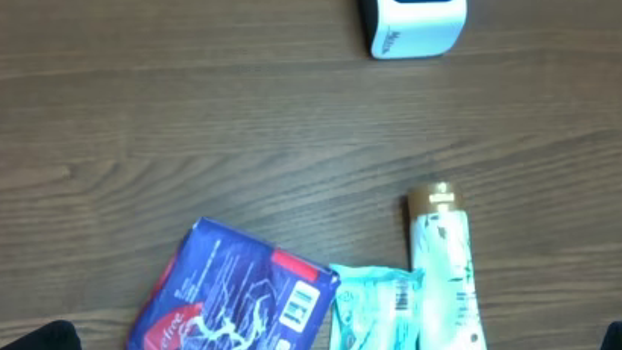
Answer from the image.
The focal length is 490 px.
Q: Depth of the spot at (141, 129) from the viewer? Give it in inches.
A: 17.5 in
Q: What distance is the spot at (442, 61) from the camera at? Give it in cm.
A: 51.0 cm
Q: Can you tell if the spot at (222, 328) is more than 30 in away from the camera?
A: no
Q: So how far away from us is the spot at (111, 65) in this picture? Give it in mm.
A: 459 mm
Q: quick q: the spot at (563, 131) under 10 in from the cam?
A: no
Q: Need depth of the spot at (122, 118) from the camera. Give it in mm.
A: 445 mm
